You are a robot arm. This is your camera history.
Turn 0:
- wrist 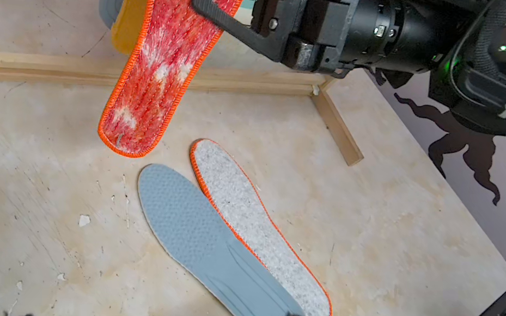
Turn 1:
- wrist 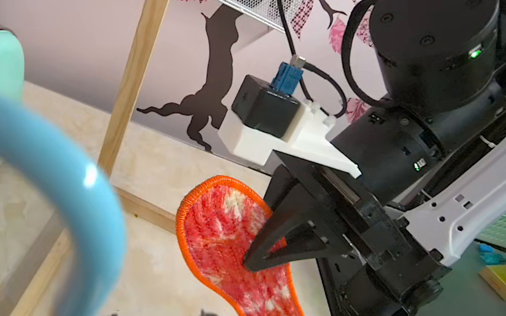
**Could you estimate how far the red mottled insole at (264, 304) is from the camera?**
0.327 m

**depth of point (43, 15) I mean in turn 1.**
0.639 m

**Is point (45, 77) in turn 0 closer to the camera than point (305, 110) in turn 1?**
No

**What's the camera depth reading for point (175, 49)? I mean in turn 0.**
0.276 m

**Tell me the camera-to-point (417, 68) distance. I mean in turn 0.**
0.339 m

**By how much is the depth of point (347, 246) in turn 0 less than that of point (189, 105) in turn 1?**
0.234 m

